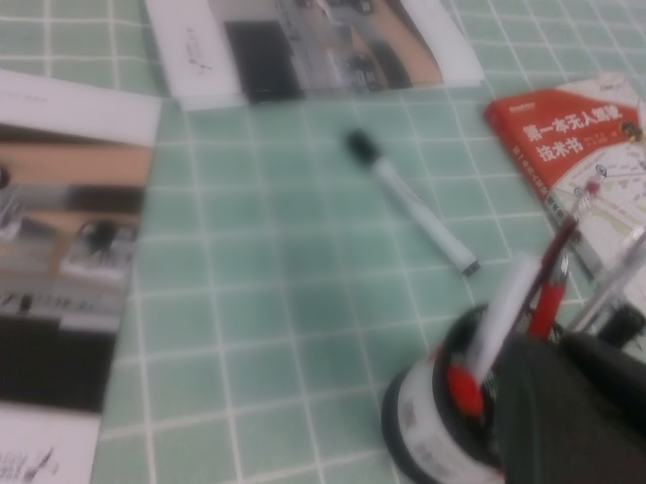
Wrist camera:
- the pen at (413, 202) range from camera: 484 mm
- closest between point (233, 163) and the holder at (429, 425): the holder at (429, 425)
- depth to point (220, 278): 417 mm
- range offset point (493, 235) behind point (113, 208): 76 mm
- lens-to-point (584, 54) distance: 652 mm
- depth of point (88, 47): 485 mm
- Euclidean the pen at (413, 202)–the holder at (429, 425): 202 mm
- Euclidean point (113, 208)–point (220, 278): 88 mm
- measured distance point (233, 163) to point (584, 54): 418 mm
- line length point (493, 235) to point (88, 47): 354 mm
